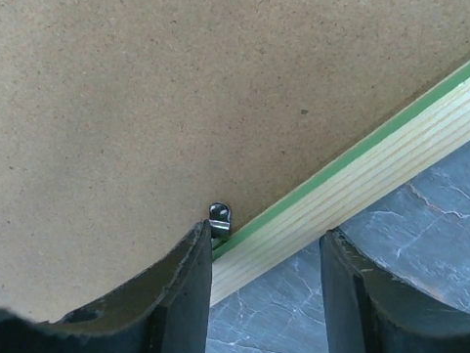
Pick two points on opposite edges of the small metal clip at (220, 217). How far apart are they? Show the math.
True size: about 1.3 cm
Edges: (220, 202), (220, 238)
Size in pixels = 238 - 202 = 36 px
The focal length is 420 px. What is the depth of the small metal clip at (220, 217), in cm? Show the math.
Distance = focal length * true size / size in pixels = 420 * 1.3 / 36 = 15.2 cm
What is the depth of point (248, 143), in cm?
13.7
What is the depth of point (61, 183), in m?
0.156
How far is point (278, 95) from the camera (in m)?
0.127
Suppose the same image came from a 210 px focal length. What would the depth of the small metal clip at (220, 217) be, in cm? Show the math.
Distance = focal length * true size / size in pixels = 210 * 1.3 / 36 = 7.6 cm
